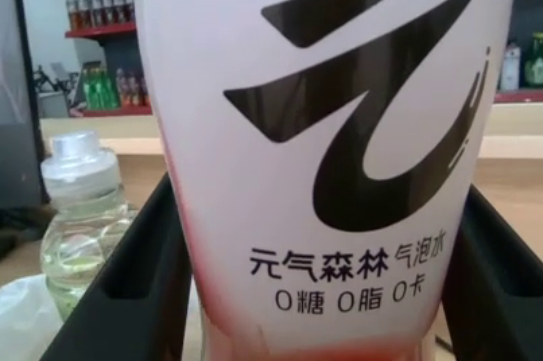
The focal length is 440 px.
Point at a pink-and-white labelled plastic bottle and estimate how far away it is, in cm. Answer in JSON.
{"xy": [320, 143], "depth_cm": 6.4}
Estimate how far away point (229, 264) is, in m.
0.079
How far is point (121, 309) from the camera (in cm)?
7.9
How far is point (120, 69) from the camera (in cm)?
218.9
